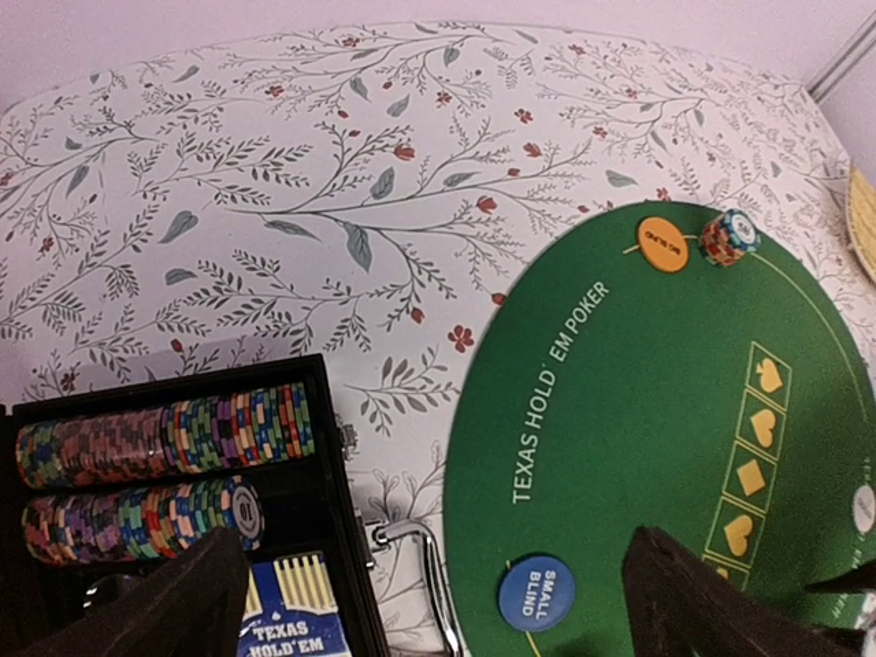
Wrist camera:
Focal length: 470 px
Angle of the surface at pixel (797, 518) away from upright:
90 deg
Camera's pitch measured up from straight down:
21 deg
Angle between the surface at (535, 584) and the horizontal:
1 deg
